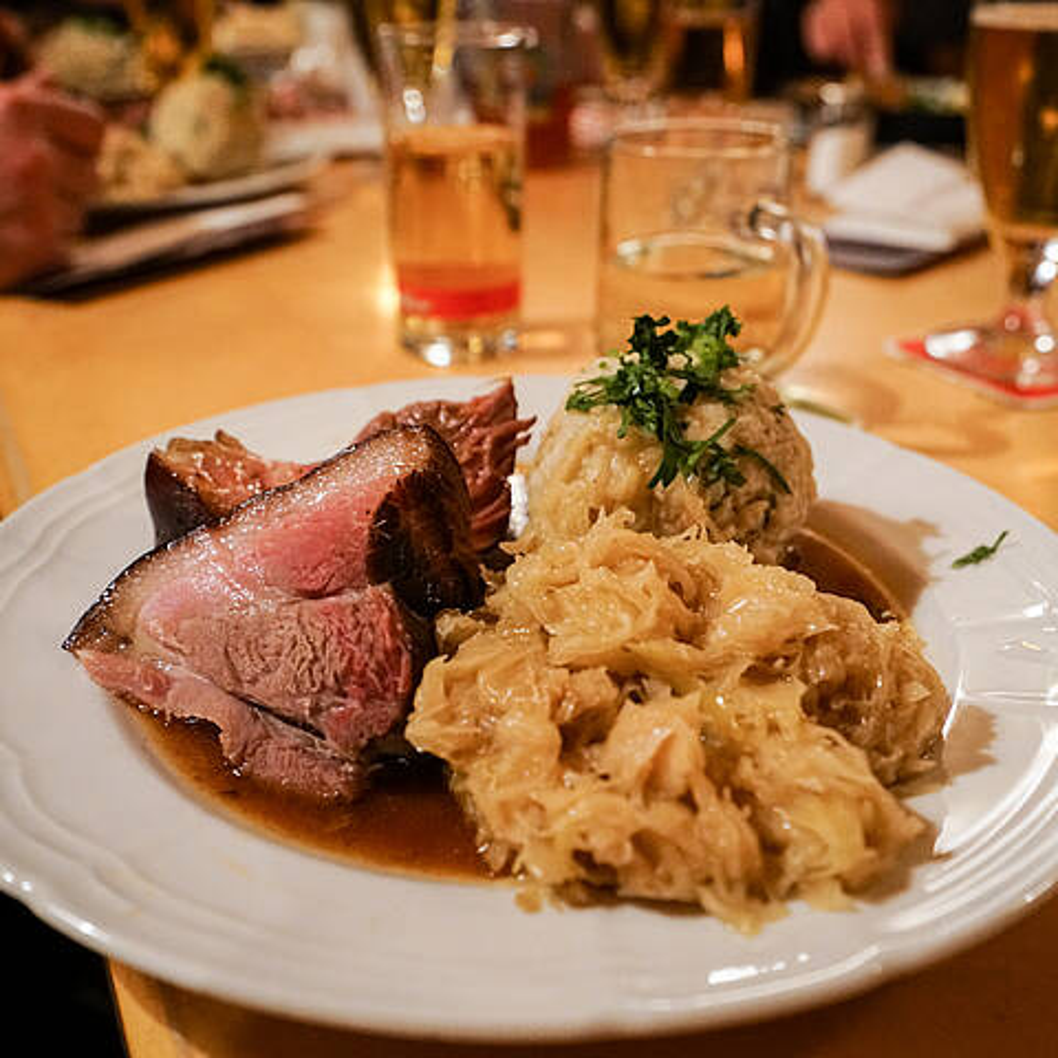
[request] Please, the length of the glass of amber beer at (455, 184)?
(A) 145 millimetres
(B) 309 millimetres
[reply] A
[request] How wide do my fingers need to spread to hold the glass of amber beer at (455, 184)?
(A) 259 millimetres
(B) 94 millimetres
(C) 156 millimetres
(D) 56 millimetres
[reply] D
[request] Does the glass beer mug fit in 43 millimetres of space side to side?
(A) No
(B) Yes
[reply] A
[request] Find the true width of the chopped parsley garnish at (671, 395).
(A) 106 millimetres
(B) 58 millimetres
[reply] B
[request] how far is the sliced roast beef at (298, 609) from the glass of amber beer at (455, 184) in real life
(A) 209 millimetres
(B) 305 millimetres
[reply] B
